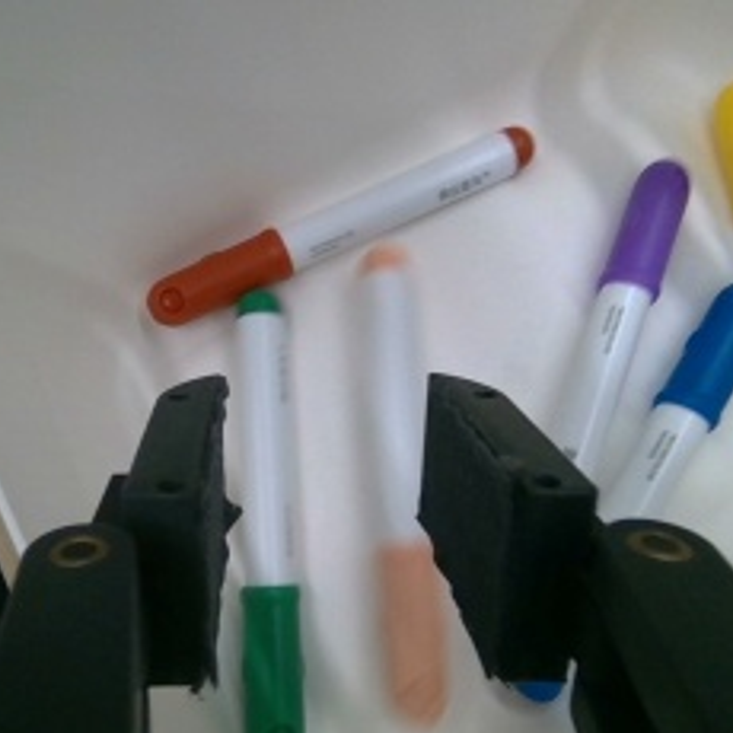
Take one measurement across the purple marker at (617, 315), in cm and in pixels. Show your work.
Actual size ≈ 1.4 cm
Edges: (593, 307), (641, 323)
Apparent size = √((641 - 593)² + (323 - 307)²) = 51 px
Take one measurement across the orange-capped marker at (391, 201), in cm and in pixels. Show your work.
Actual size ≈ 13.3 cm
Edges: (150, 311), (530, 139)
Apparent size = √((530 - 150)² + (311 - 139)²) = 417 px
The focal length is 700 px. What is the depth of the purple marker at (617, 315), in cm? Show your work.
Distance from the camera = focal length × actual size / apparent size = 700 × 1.4 / 51 = 19.2 cm
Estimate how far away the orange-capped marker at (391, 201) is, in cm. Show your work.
Distance from the camera = focal length × actual size / apparent size = 700 × 13.3 / 417 = 22.3 cm
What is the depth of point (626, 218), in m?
0.21
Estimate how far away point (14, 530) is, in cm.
13.3
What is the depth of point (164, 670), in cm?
7.5
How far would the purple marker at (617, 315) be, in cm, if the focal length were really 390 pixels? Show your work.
Distance from the camera = focal length × actual size / apparent size = 390 × 1.4 / 51 = 10.7 cm
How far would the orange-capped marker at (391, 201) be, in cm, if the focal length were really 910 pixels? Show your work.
Distance from the camera = focal length × actual size / apparent size = 910 × 13.3 / 417 = 29.0 cm
